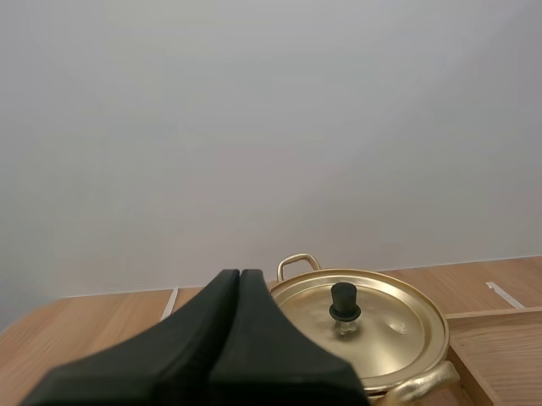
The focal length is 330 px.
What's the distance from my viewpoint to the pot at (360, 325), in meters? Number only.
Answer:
0.279
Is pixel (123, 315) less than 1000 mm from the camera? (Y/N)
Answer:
Y
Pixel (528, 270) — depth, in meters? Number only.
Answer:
0.475
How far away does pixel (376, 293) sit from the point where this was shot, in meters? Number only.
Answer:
0.335
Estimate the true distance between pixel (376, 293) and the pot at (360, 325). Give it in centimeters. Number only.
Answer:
6.5
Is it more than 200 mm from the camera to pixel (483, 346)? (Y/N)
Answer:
Y
